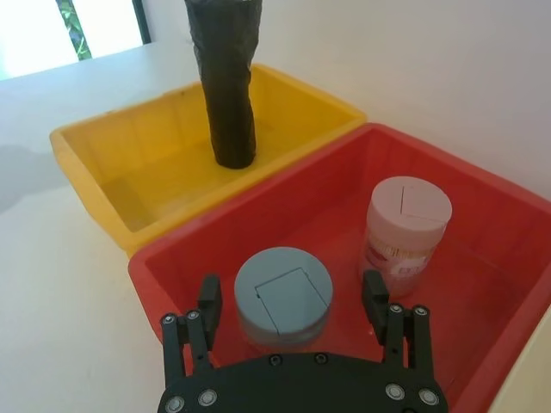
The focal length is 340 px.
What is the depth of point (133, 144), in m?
0.356
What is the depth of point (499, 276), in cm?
26.8
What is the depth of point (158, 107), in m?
0.355
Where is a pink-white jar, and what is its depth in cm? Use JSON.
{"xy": [407, 224], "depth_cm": 20.4}
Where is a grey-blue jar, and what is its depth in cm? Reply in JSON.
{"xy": [284, 292], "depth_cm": 16.9}
